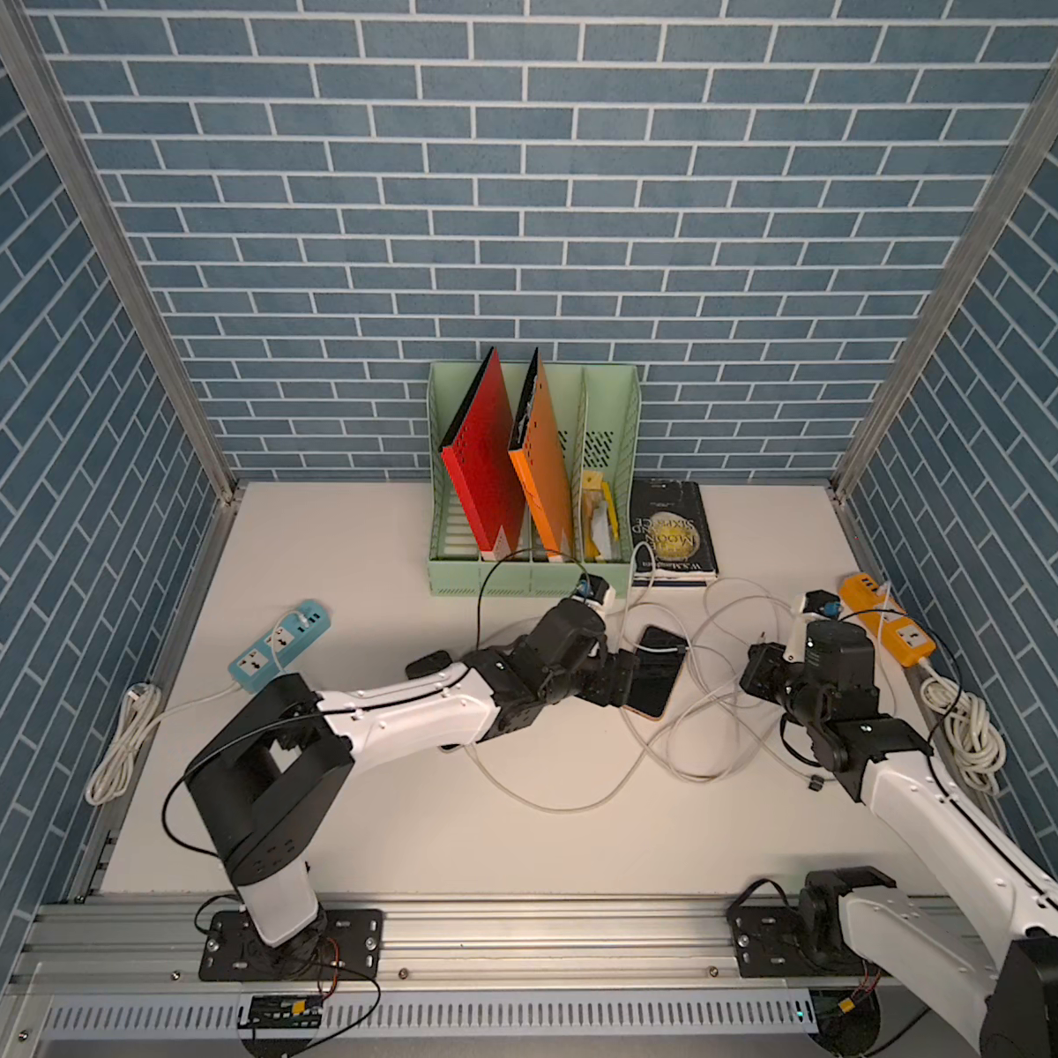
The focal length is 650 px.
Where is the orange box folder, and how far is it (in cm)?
(537, 454), 89.3 cm
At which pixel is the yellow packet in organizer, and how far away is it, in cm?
(599, 521), 111.8 cm
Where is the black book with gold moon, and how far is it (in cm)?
(667, 517), 115.1 cm
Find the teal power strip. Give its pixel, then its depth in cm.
(255, 666), 95.5 cm
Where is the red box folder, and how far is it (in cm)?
(480, 458), 86.0 cm
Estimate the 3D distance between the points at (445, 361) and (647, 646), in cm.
55.7
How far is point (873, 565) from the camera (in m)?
1.183
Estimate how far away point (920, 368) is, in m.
1.056
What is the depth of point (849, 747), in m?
0.609
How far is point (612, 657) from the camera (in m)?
0.753
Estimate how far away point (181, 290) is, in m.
0.968
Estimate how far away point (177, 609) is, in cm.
110.3
